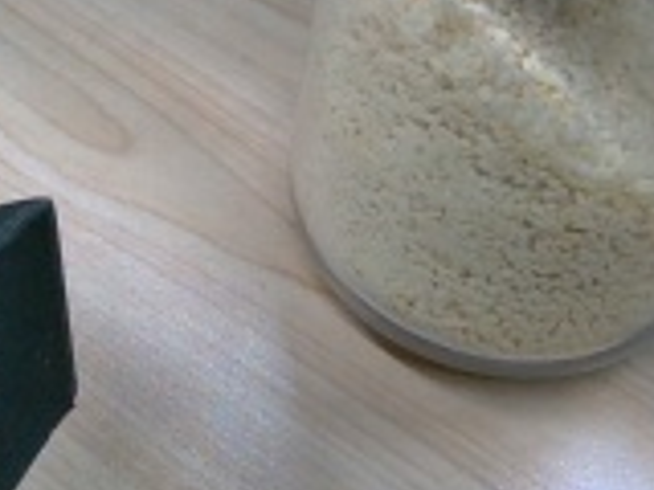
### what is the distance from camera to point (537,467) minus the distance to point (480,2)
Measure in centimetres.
Approximately 4.0 centimeters

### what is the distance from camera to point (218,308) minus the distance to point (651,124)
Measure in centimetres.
Approximately 5.4 centimeters

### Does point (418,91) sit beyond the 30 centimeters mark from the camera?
No

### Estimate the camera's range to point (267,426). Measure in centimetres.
Approximately 17.3 centimeters

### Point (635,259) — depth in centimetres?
Approximately 14.9 centimeters

